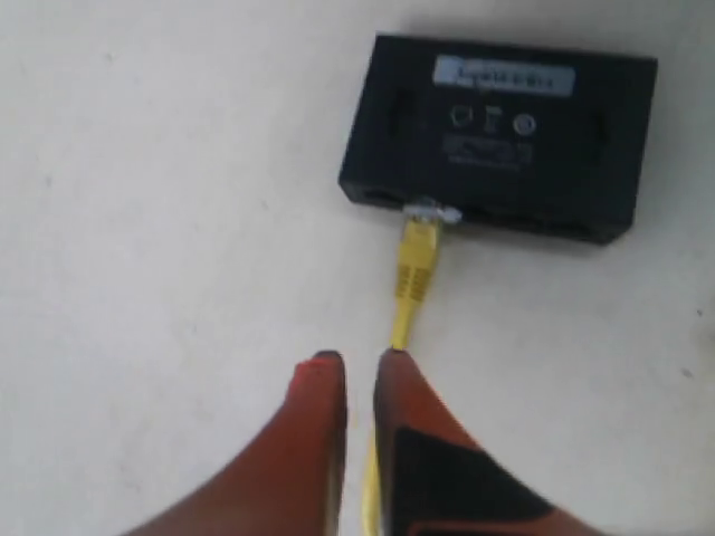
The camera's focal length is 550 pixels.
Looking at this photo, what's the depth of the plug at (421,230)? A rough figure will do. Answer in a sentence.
The plug at (421,230) appears at a camera distance of 16cm.
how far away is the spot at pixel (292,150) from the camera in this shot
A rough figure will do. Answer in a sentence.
The distance between the lens and the spot at pixel (292,150) is 19cm.
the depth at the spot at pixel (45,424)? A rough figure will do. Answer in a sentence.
The estimated depth of the spot at pixel (45,424) from the camera is 18cm.
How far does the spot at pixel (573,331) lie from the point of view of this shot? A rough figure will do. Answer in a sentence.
The scene depth at the spot at pixel (573,331) is 16cm.
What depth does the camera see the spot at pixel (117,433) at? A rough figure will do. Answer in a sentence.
The distance between the lens and the spot at pixel (117,433) is 18cm.
